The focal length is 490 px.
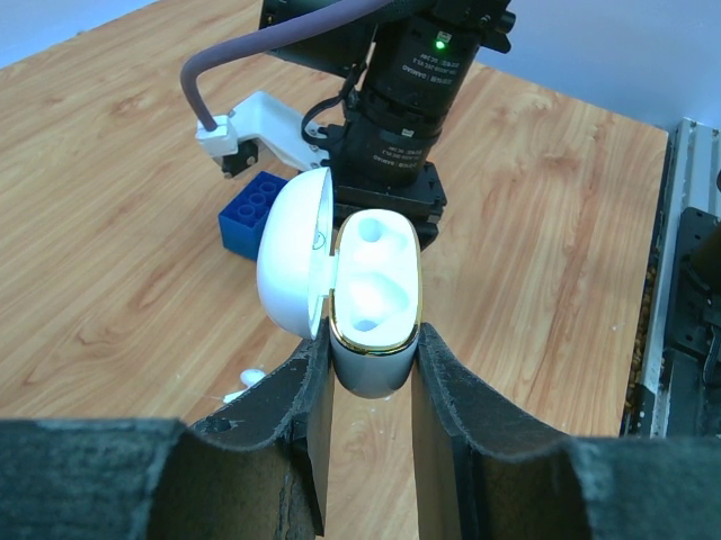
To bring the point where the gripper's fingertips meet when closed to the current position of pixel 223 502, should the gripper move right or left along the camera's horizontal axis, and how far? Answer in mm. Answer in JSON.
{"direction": "left", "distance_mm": 18}

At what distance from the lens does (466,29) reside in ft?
0.820

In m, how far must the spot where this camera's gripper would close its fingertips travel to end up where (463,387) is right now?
0.057

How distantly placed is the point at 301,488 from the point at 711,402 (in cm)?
41.5

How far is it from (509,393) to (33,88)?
57.2 cm

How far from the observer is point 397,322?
11.5 centimetres

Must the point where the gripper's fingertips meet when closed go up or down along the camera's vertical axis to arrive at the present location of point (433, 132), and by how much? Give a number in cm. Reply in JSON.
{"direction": "up", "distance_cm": 10.3}

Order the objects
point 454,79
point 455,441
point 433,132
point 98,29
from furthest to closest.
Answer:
point 98,29, point 433,132, point 454,79, point 455,441

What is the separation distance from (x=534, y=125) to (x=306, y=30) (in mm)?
441

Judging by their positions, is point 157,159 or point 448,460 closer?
point 448,460

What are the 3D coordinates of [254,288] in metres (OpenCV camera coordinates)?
(-0.085, 0.015, 0.394)

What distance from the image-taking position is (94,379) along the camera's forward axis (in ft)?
1.094

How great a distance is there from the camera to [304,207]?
0.381ft

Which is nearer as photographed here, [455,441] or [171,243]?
[455,441]

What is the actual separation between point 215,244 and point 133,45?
35.5cm

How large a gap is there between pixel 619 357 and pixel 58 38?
71.0cm

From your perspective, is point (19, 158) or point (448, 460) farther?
point (19, 158)

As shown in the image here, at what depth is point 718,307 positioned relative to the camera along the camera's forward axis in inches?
16.40

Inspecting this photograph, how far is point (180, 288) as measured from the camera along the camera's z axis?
387 mm

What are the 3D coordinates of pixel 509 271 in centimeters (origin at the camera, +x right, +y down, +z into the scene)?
(13.5, 0.2, 43.3)

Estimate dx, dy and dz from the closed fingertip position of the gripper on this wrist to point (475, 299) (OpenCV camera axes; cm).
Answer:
(9.3, 0.7, 26.0)

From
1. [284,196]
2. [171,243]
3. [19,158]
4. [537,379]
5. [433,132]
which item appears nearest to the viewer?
[284,196]

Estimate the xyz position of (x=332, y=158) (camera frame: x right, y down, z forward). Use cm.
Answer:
(-1.8, -7.4, 32.2)

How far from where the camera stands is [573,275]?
43.9cm

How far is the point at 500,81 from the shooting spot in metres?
0.655

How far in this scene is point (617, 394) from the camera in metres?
0.364

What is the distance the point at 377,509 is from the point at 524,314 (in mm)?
200
